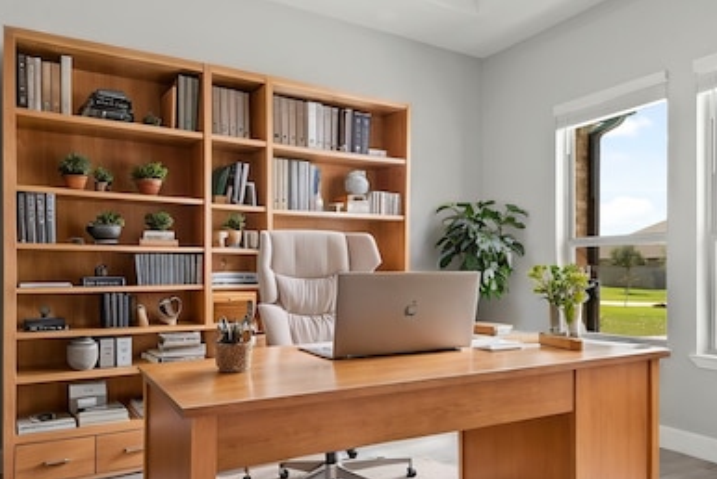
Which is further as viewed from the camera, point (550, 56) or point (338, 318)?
point (550, 56)

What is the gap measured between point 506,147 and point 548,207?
648 millimetres

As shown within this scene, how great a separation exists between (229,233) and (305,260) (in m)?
0.88

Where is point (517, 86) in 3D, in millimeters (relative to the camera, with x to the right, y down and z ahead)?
(1190, -1127, 4434)

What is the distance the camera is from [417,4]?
3852mm

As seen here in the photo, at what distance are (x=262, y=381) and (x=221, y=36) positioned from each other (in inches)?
108

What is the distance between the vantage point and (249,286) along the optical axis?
3.43 meters

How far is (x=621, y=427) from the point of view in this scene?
189 cm

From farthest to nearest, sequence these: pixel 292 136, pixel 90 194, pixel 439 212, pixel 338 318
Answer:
1. pixel 439 212
2. pixel 292 136
3. pixel 90 194
4. pixel 338 318

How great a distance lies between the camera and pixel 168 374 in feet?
5.62

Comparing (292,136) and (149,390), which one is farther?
(292,136)

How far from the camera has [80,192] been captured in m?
2.97

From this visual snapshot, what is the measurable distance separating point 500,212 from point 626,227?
105cm

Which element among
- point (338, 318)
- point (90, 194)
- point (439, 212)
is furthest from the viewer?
point (439, 212)

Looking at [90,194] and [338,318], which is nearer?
[338,318]

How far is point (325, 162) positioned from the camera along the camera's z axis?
3935mm

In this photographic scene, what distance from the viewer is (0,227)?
304 centimetres

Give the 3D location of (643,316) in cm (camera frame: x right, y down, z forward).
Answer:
(177, 48, 353)

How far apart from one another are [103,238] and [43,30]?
43.7 inches

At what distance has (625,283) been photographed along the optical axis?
12.1ft

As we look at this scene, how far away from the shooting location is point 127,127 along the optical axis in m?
3.07

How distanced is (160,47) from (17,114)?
3.16ft

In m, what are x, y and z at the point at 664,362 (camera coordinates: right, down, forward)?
(1.79, 0.72, 3.29)
